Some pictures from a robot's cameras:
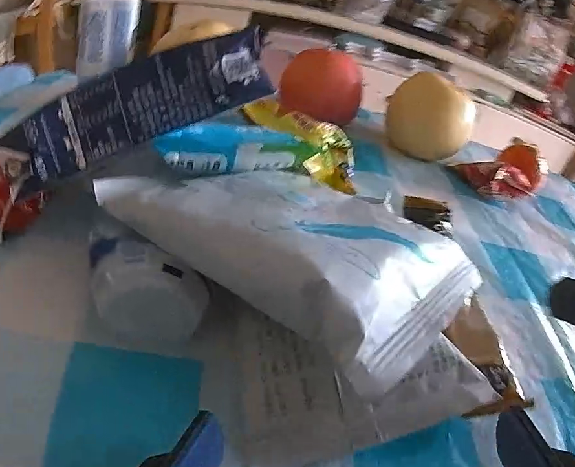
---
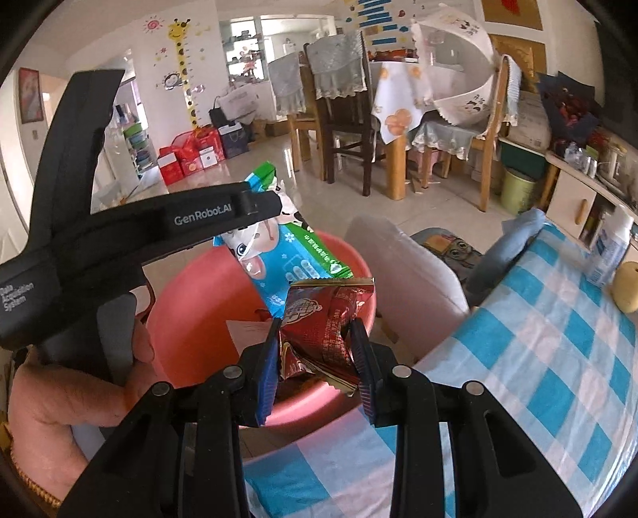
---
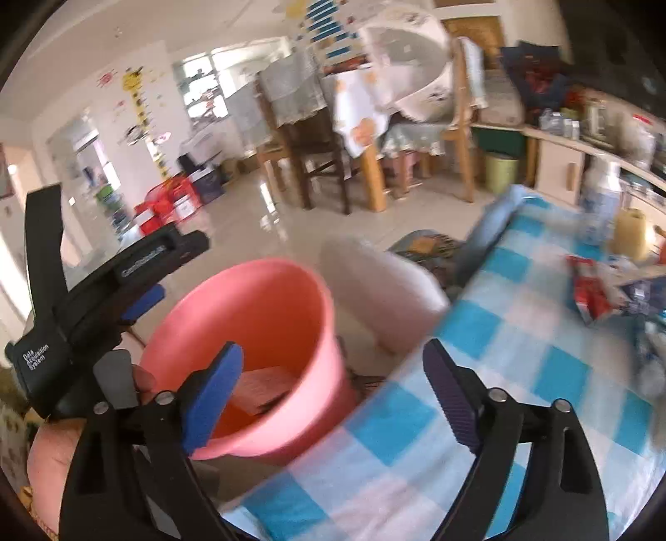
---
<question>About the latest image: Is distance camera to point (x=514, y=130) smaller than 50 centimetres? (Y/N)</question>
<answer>N</answer>
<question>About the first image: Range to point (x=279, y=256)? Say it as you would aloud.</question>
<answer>eleven centimetres</answer>
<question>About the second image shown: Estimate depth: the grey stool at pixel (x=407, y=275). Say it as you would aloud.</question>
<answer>twenty-nine centimetres</answer>
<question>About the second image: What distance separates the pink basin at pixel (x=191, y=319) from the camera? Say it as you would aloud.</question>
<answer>twenty-five centimetres</answer>
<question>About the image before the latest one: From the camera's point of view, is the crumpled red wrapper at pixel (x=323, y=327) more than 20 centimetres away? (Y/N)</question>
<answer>N</answer>
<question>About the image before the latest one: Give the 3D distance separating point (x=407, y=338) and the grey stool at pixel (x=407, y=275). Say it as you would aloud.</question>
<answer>nine centimetres</answer>
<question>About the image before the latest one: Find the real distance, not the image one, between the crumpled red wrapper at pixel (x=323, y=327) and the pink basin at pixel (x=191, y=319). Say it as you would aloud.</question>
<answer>twenty-one centimetres</answer>
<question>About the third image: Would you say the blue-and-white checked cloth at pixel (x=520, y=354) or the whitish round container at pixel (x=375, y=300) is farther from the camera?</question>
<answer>the whitish round container</answer>
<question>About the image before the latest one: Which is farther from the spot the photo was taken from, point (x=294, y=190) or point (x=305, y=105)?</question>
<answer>point (x=294, y=190)</answer>
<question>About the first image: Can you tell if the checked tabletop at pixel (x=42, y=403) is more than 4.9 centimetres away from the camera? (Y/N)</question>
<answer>Y</answer>
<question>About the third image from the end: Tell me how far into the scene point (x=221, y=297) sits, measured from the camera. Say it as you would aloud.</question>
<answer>seventeen centimetres</answer>
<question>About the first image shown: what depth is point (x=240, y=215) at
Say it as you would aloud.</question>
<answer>thirteen centimetres</answer>
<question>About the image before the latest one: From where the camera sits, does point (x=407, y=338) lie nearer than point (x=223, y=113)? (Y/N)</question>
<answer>Y</answer>
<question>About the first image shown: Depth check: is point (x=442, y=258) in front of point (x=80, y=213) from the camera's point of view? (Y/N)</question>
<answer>Y</answer>
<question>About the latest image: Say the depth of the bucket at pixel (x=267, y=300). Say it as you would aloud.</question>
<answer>thirty centimetres</answer>
